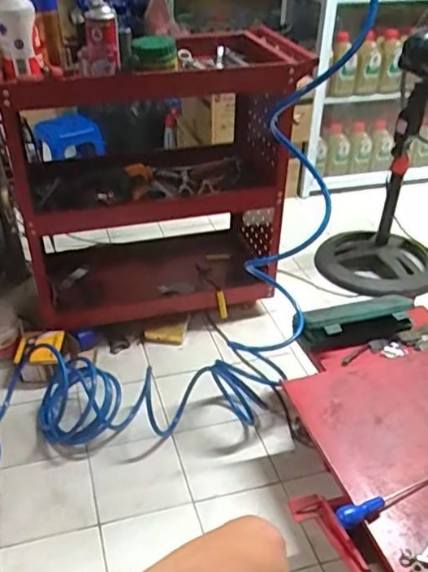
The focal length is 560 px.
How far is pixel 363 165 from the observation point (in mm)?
2116

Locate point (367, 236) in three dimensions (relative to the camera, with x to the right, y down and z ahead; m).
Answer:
(0.496, -0.158, 1.862)

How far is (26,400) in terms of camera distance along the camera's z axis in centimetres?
133.9

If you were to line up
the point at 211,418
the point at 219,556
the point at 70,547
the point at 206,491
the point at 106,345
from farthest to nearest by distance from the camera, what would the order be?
the point at 106,345
the point at 211,418
the point at 206,491
the point at 70,547
the point at 219,556

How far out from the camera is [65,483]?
1.17 metres

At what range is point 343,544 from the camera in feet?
3.07

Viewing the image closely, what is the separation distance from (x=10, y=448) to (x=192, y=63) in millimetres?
1001

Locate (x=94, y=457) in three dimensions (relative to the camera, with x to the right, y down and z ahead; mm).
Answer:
(-270, 387, 1226)

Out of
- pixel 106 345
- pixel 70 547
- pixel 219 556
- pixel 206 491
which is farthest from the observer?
pixel 106 345

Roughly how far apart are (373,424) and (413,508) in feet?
0.62

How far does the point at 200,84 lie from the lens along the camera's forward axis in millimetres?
1246

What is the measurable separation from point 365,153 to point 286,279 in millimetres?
654

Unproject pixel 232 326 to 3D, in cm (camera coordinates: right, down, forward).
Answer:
(5.3, 11.6, 159.4)

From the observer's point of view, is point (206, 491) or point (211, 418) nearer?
point (206, 491)

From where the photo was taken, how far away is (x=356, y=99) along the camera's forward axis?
6.435 ft

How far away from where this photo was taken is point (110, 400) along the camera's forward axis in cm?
126.6

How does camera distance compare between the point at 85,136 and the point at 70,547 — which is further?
the point at 85,136

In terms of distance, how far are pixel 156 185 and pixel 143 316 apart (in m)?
0.35

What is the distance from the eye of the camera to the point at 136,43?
1141 millimetres

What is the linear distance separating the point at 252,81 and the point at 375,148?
94.6cm

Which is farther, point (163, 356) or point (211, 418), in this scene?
point (163, 356)

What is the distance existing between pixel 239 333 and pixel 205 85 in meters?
0.66

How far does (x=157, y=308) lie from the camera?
1.55 m
